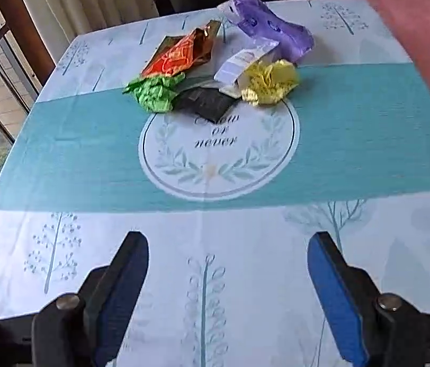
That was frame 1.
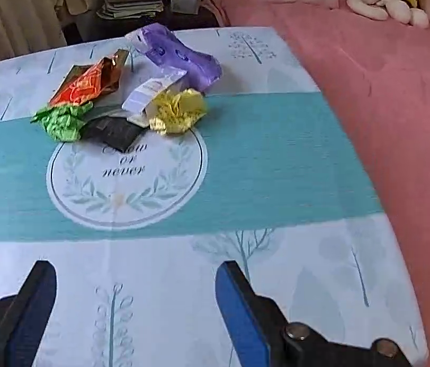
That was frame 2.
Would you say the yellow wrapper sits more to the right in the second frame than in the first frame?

no

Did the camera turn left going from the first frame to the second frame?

no

